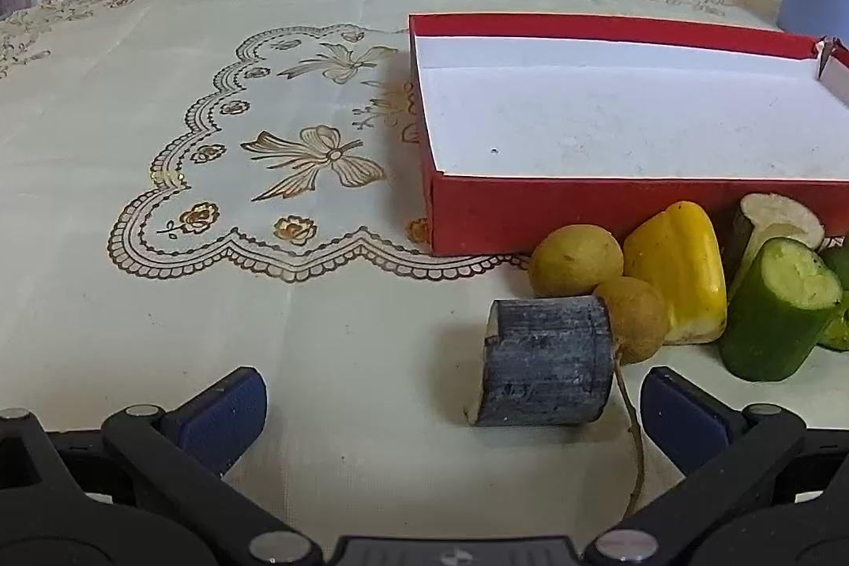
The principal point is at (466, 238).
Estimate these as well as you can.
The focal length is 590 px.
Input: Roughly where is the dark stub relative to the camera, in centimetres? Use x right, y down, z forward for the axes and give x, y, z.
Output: (2.1, 3.5, 14.1)
